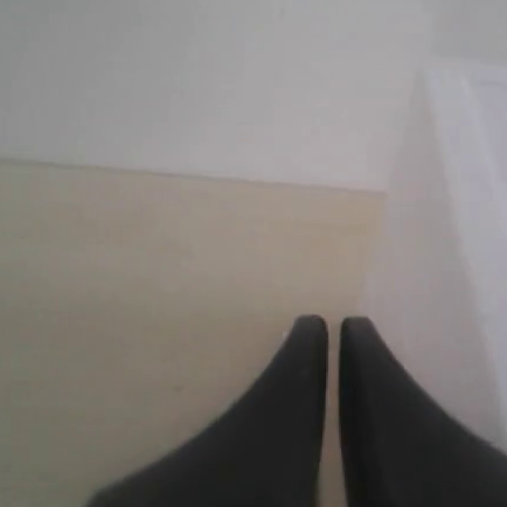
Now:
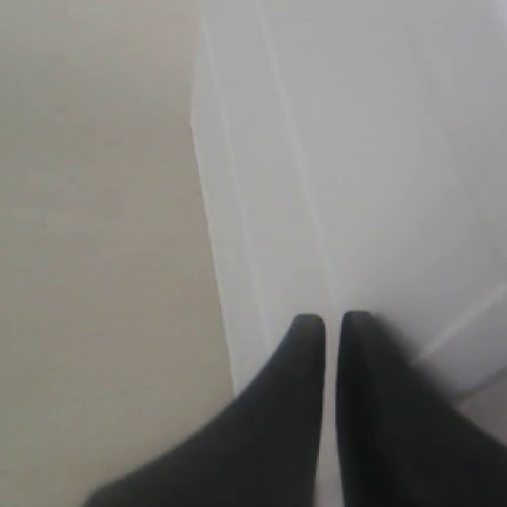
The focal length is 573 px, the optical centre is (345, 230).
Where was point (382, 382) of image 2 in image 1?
on the gripper
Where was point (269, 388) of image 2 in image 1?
on the gripper
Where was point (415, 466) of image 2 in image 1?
on the gripper
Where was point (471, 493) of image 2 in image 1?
on the gripper
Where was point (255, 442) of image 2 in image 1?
on the gripper
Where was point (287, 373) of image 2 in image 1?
on the gripper
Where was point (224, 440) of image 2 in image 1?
on the gripper
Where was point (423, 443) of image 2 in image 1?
on the gripper
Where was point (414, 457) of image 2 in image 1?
on the gripper
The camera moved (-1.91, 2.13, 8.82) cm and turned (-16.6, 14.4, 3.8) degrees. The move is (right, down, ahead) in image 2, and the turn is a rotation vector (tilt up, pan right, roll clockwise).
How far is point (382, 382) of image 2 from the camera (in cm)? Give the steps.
Same point in image 1: it moves with the camera, so can't triangulate
Depth ≈ 8.7 cm
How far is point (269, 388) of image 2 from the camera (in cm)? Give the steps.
Same point in image 1: it moves with the camera, so can't triangulate
Depth ≈ 8.7 cm
